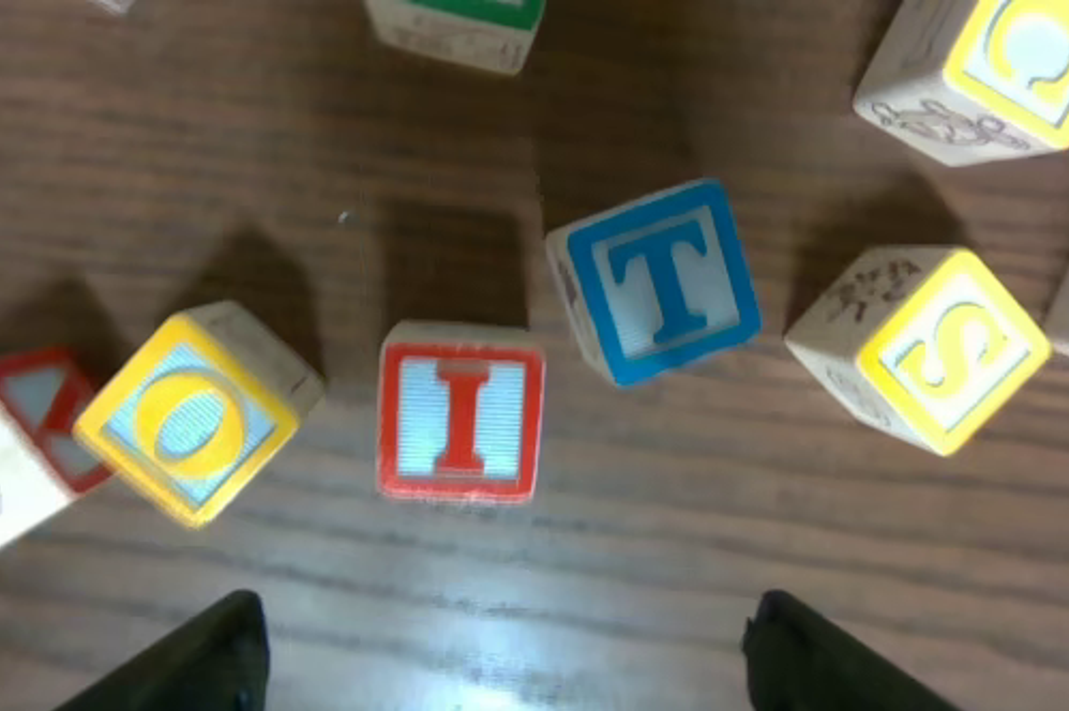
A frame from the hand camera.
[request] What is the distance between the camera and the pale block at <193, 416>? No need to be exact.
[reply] 12 cm
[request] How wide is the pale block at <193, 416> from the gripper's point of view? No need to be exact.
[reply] 4 cm
